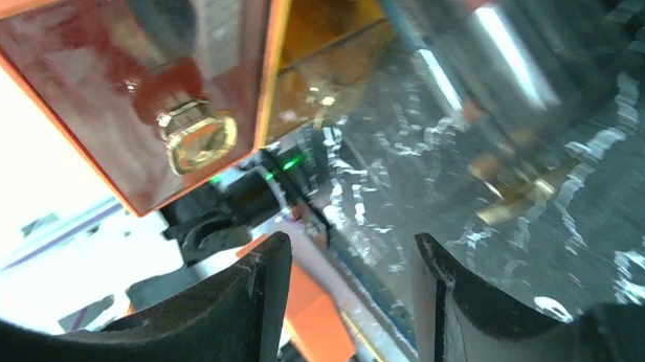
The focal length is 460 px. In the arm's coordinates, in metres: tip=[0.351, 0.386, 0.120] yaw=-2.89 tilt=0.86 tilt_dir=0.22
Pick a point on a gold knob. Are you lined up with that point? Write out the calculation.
Gold knob: pixel (198, 138)
Where the gripper would land, going straight down: (524, 117)
Gap right in the image ~ -0.063 m
Gap up in the image ~ 0.013 m, ignoring height (the point only appears below the landing spot because of the viewpoint)
Image right, in the arm's axes = (cos(yaw), sin(yaw)) = (cos(-2.89), sin(-2.89)) = (-0.969, -0.249)
Image up, in the arm's axes = (-sin(yaw), cos(yaw)) = (0.249, -0.969)
Move = gap right * image right + gap up * image up = -0.063 * (-0.969, -0.249) + 0.013 * (0.249, -0.969) = (0.064, 0.003) m
New position = tip + move = (0.351, 0.386) + (0.064, 0.003) = (0.415, 0.389) m
Length of the move = sqrt(0.064**2 + 0.003**2) = 0.064 m
Lined up (within 0.02 m)? 0.064 >= 0.02, so no
